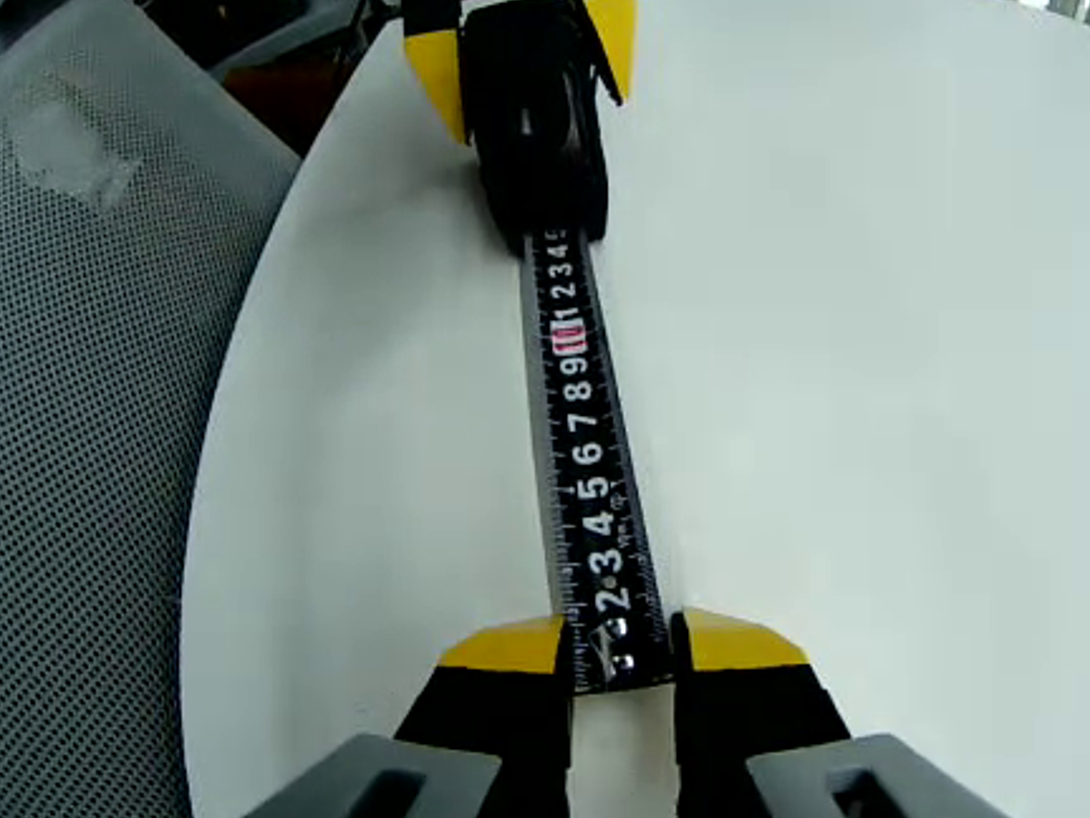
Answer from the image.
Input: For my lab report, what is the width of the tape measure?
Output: 2.4 cm
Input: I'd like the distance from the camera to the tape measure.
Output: 11.7 cm
